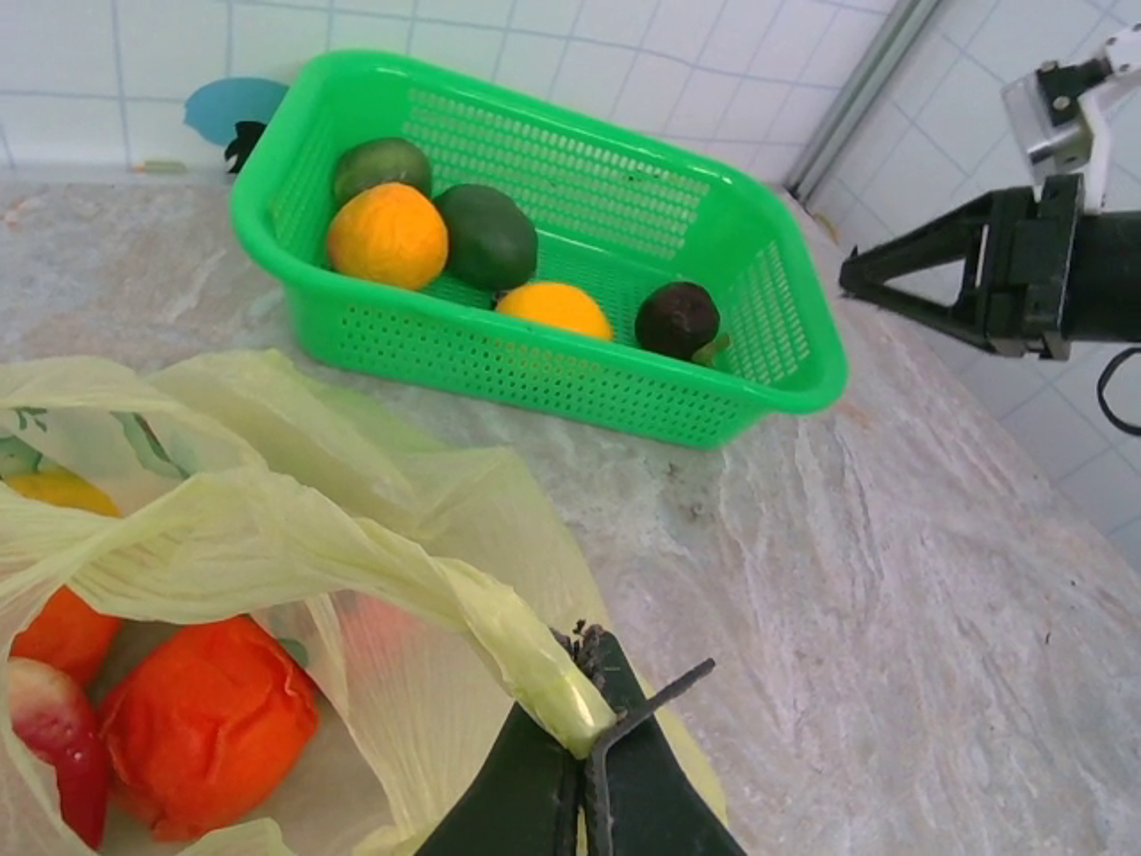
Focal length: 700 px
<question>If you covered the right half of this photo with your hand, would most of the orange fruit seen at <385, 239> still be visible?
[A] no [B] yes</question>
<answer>[B]</answer>
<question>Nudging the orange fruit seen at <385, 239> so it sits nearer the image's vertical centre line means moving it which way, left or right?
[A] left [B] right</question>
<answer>[B]</answer>
